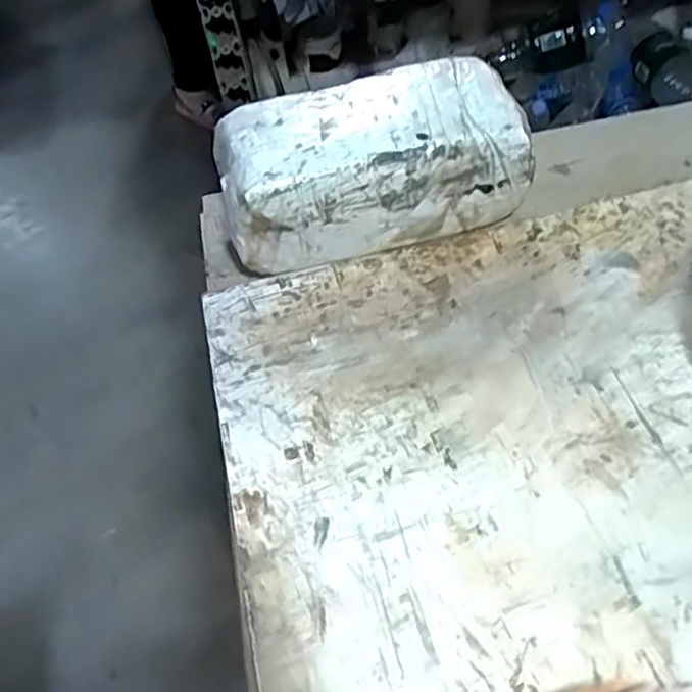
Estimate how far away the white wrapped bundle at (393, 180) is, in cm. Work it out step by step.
Edge pixels: (222, 198), (528, 127)
True size ~ 26.2 cm
Size in the image = sqrt((528 - 222)**2 + (198 - 127)**2) = 314 px
Focal length ~ 690 px
Distance from the camera = focal length * true size / size in the image = 690 * 26.2 / 314 = 57.6 cm
